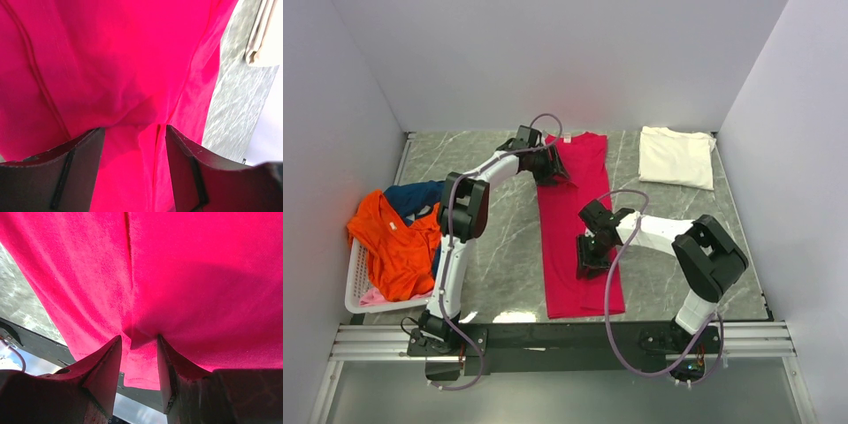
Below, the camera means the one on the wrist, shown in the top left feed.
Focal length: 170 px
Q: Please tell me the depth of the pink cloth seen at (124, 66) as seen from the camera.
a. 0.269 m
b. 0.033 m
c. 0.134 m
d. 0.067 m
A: c
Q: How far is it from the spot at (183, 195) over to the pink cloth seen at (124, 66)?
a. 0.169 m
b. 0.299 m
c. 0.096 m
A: c
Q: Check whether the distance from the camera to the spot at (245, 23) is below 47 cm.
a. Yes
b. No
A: a
